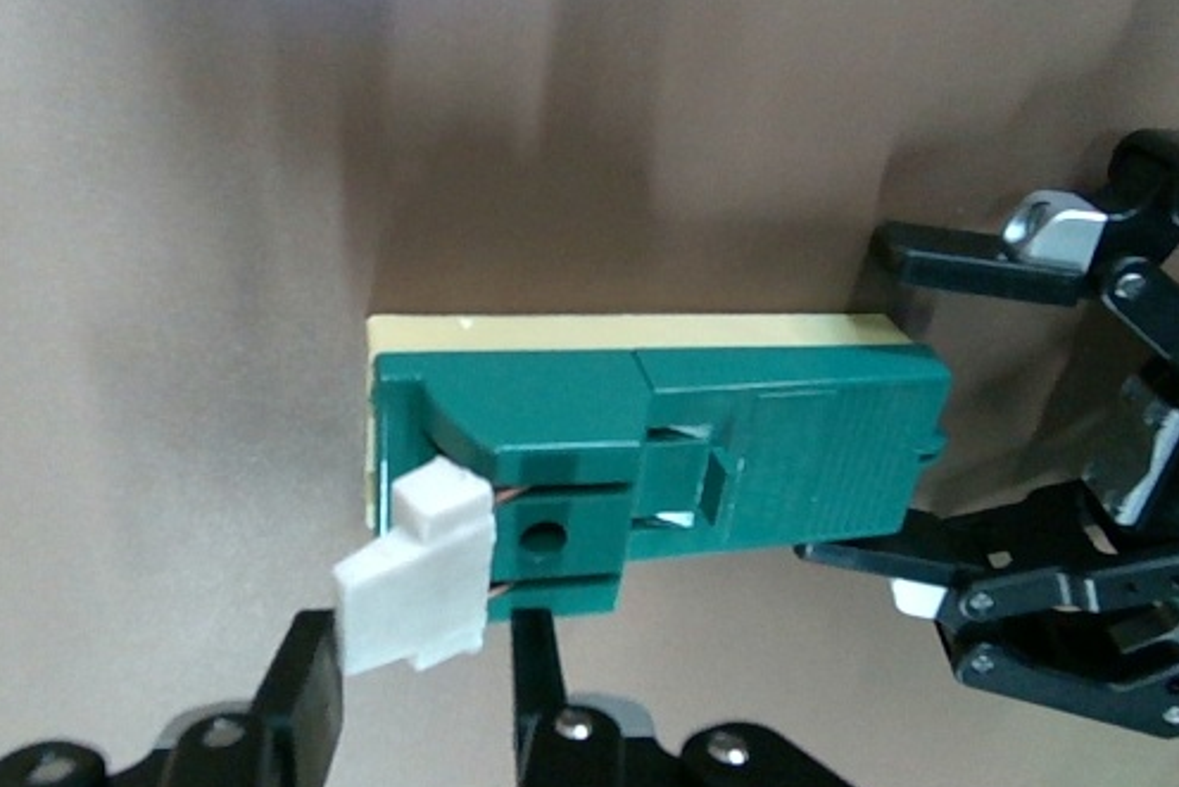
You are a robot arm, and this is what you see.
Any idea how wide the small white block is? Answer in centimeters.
2.6 cm
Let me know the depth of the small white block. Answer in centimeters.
14.6 cm
